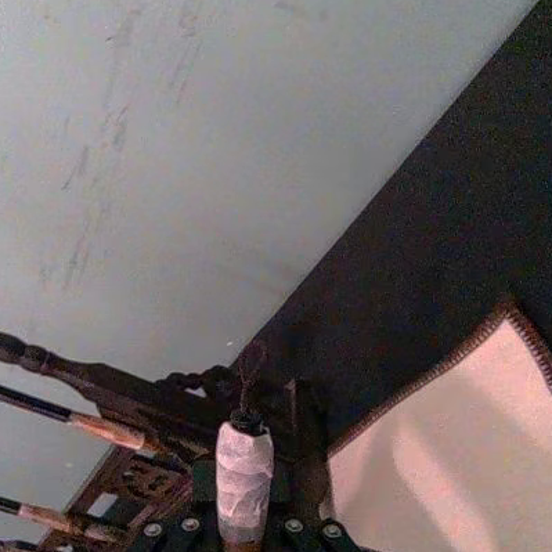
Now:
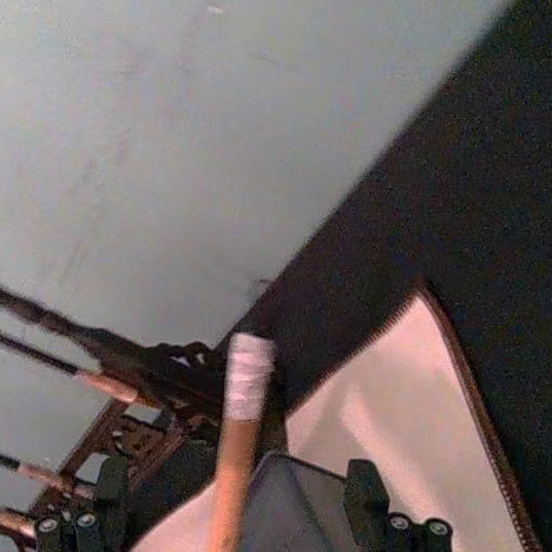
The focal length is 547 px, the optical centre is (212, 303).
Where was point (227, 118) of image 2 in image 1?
[243, 86]
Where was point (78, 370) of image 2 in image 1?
[72, 413]
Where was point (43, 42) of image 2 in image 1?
[12, 5]
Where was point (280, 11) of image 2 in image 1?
out of view
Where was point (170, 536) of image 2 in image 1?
out of view
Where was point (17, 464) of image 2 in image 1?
[17, 506]
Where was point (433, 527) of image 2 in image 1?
on the gripper
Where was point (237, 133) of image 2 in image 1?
[256, 104]
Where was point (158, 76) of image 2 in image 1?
[155, 39]
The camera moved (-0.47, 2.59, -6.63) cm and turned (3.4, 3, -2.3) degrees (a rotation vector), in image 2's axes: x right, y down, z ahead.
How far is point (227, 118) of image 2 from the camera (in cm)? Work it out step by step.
Same point in image 1: (243, 86)
Lens distortion: small
Corrected for the turn = (243, 86) rotated by (-3.4, -3, 2.3) degrees = (222, 124)
Disparity in y = 124 − 118 = 6 px, too small to triangulate
Depth by eye ≈ 39.4 cm
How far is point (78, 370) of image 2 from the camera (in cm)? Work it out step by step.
Same point in image 1: (72, 413)
Lens distortion: small
Corrected for the turn = (72, 413) rotated by (-3.4, -3, 2.3) degrees = (34, 443)
Disparity in y = 443 − 370 = 73 px
Pixels from centre = 443 − 303 = 140 px
Depth = (focal length × move down − pixels from centre × move ahead) ÷ disparity = (547 × 2.59 − 140 × (-6.63)) ÷ 73 = (1416.73 − (-928.2)) ÷ 73 = 2344.93 ÷ 73 = 32.1 cm
